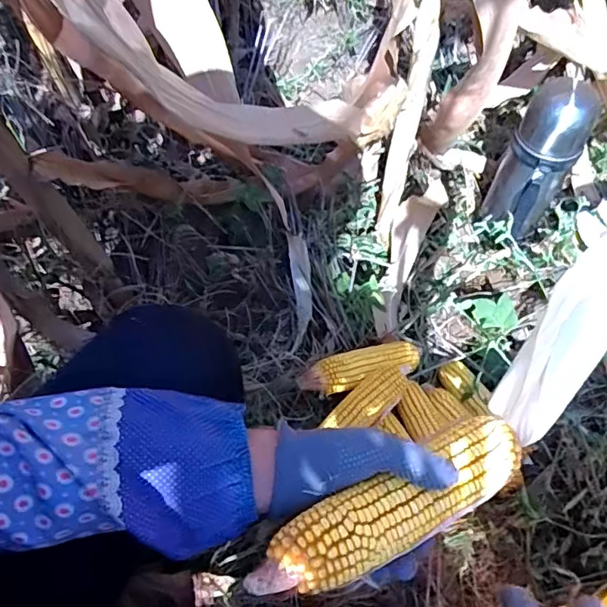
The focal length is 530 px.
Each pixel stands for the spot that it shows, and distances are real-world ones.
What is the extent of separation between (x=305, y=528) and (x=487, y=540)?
1.275ft

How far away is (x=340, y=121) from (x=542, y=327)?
331 millimetres

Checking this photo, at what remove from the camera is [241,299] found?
0.878m

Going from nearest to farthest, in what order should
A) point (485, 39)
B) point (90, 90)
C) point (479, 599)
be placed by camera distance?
point (485, 39)
point (479, 599)
point (90, 90)

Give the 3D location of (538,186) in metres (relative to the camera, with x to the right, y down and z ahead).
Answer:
(0.335, -0.167, 0.752)

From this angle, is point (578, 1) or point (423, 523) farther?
point (578, 1)

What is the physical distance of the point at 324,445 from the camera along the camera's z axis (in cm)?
35.0

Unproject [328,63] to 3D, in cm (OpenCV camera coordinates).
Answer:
(5.6, -52.7, 118.0)

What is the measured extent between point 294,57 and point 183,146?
391 millimetres

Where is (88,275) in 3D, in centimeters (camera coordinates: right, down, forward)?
(-26.4, -3.4, 66.2)

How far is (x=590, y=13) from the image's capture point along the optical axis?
803 mm

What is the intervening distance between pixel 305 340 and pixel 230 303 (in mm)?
135

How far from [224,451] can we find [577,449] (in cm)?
53.7

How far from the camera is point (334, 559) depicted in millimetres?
315

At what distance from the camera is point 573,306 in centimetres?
33.8

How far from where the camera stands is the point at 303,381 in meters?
0.711

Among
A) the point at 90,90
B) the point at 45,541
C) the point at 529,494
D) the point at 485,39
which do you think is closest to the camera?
the point at 45,541

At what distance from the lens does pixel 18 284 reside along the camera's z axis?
1.976ft

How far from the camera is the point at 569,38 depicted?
0.762 metres

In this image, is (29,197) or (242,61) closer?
(29,197)

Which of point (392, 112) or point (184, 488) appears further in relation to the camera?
point (392, 112)

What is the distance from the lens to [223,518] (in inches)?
13.20

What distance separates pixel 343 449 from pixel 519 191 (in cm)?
58.2
